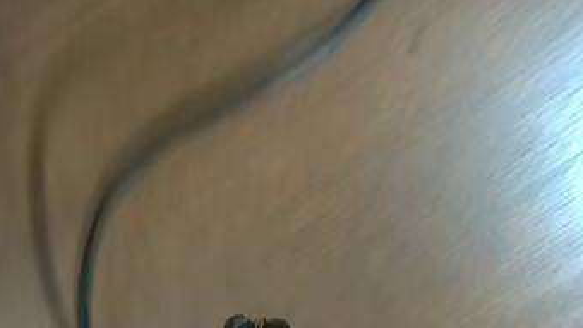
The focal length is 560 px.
Q: If you measured straight from the surface at (28, 57) to the surface at (69, 172) with a ruler, what would you get? No need to be exact. Write numbers in words.
A: Four centimetres.
Q: Give me the depth of the surface at (115, 164). No need to be exact. Write numbers in words.
A: Twenty centimetres.
Q: quick q: the surface at (69, 172) under 30 centimetres from the cam?
A: Yep.
Q: Estimate depth: the surface at (549, 38). No need to be exact. Write numbers in words.
A: Nineteen centimetres.
Q: Quick one: how much further out is the surface at (420, 327) than the surface at (28, 57)? No need to be exact. Write numbers in words.
A: Three centimetres.
